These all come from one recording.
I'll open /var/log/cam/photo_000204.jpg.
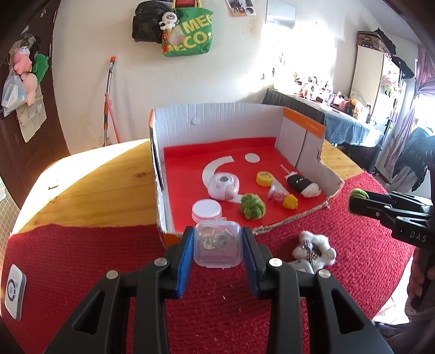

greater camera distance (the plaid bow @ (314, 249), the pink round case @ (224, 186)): The pink round case.
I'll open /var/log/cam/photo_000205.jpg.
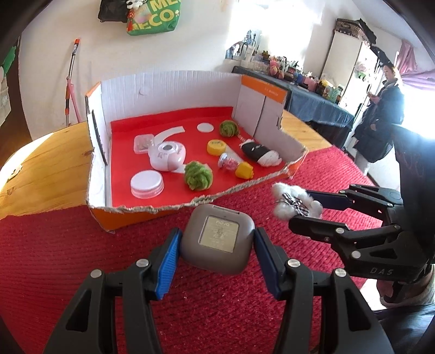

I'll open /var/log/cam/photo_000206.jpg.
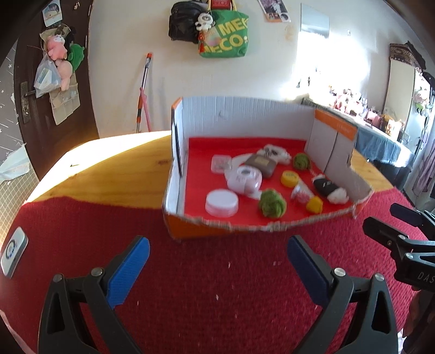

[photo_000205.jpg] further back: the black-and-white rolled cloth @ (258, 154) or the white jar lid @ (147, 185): The black-and-white rolled cloth.
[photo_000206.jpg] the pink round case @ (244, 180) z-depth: 21.4 centimetres.
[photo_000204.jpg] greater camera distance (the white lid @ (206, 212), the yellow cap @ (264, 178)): The yellow cap.
